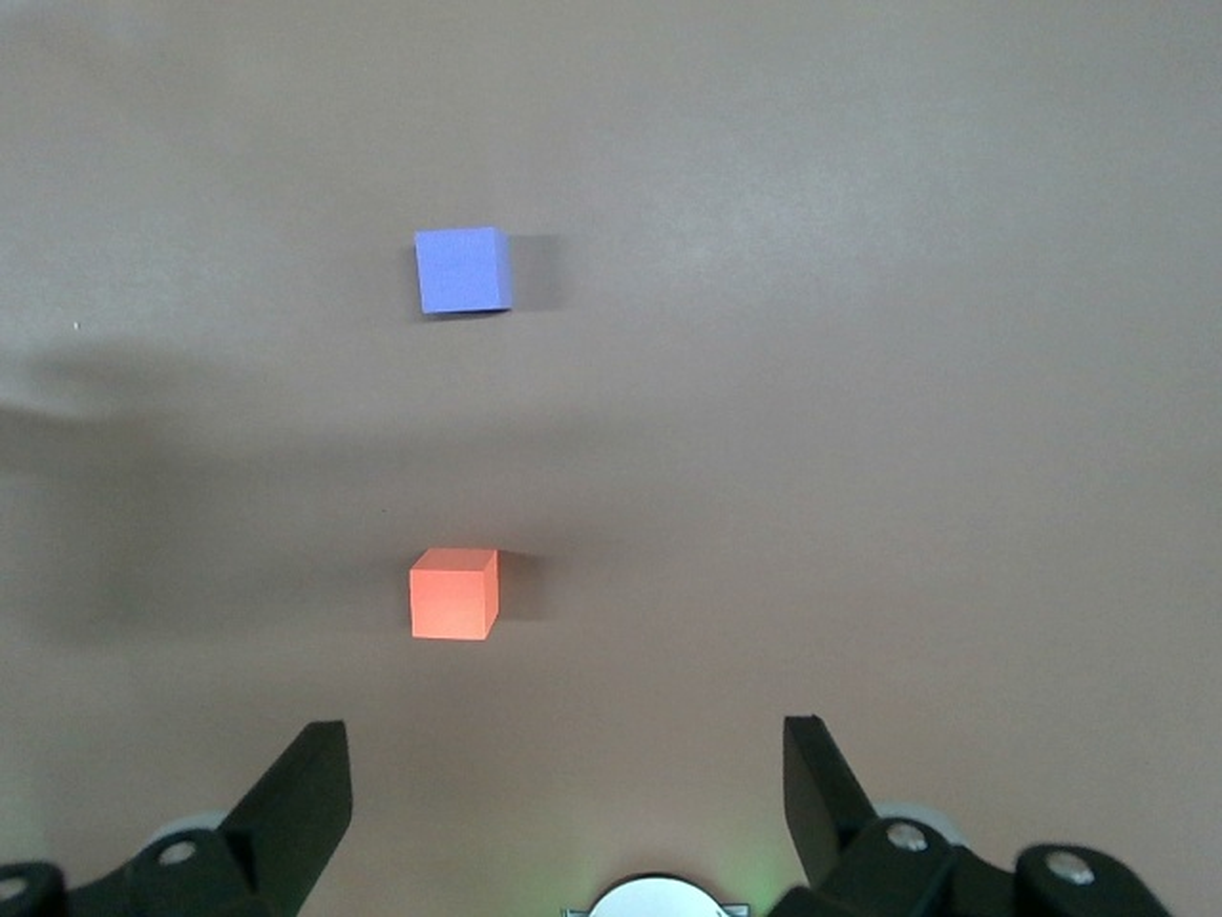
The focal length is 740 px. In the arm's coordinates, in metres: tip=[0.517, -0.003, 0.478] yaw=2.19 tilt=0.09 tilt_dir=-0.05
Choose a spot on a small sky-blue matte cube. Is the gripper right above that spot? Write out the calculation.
Small sky-blue matte cube: pixel (464, 262)
Going straight down, the gripper lands at: (630, 425)
Gap right in the picture ≈ -0.120 m
Gap up in the picture ≈ 0.132 m
Picture right, in the arm's axes = (cos(yaw), sin(yaw)) = (cos(2.19), sin(2.19)) = (-0.580, 0.814)
Picture up, in the arm's axes = (-sin(yaw), cos(yaw)) = (-0.814, -0.580)
Move = gap right × picture right + gap up × picture up = -0.120 × (-0.580, 0.814) + 0.132 × (-0.814, -0.580) = (-0.038, -0.174) m
Goal = tip + move = (0.517, -0.003) + (-0.038, -0.174) = (0.479, -0.177) m
Length of the move = √((-0.038)² + (-0.174)²) = 0.178 m
Lined up (within 0.02 m)? 0.178 ≥ 0.02, so no
